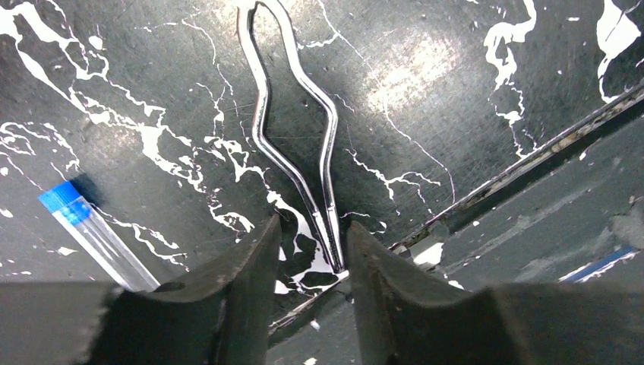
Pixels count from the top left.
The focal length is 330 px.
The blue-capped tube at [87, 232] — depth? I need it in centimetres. about 14.8 centimetres
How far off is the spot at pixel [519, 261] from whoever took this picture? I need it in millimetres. about 166 millimetres
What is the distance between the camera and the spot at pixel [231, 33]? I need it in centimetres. about 12.1 centimetres
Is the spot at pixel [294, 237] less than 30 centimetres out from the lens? yep
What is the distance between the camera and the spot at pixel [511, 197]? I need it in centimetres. about 15.3 centimetres
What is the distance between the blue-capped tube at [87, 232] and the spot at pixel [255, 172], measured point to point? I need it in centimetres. about 8.3 centimetres
